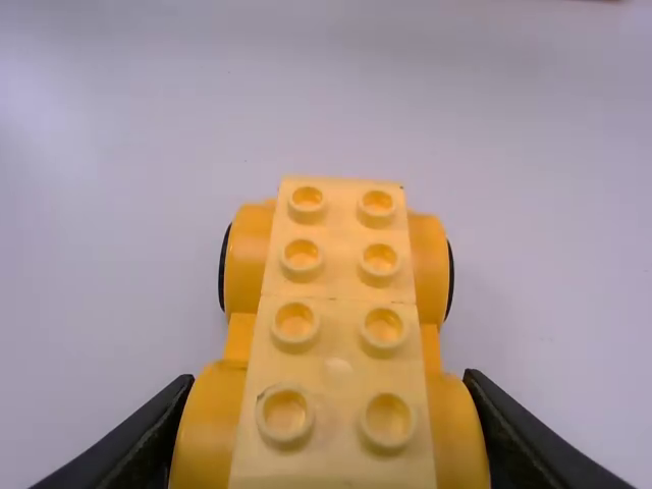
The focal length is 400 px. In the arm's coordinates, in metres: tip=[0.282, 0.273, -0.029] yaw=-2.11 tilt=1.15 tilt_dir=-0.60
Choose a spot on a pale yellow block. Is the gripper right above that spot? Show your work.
Pale yellow block: at (338, 372)
Where the gripper would land: (330, 395)
Error right in the image ~ -0.001 m
Error up in the image ~ -0.005 m (measured in the arm's xy plane; from this camera angle, the point appears above the landing spot)
Image right, in the arm's axes = (cos(yaw), sin(yaw)) = (cos(-2.11), sin(-2.11)) = (-0.513, -0.858)
Image up, in the arm's axes = (-sin(yaw), cos(yaw)) = (0.858, -0.513)
Move = error right * image right + error up * image up = -0.001 * (-0.513, -0.858) + (-0.005) * (0.858, -0.513) = (-0.004, 0.003) m
New position = tip + move = (0.282, 0.273) + (-0.004, 0.003) = (0.278, 0.276) m
Length of the move = sqrt((-0.004)**2 + 0.003**2) = 0.005 m
Lined up (within 0.02 m)? 0.005 < 0.02, so yes
